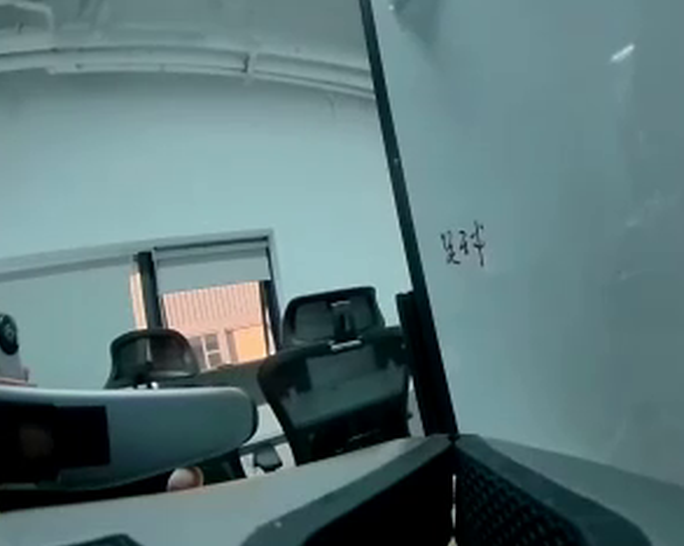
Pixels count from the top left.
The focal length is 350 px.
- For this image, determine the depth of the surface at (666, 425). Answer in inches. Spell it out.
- four inches
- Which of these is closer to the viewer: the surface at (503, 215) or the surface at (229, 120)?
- the surface at (503, 215)
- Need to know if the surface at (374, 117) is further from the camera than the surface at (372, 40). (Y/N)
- Y
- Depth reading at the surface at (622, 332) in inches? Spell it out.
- five inches
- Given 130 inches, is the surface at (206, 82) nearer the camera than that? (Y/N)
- Y
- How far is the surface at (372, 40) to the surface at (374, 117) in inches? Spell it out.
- one hundred six inches
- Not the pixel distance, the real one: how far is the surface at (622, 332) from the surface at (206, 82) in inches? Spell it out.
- one hundred twelve inches
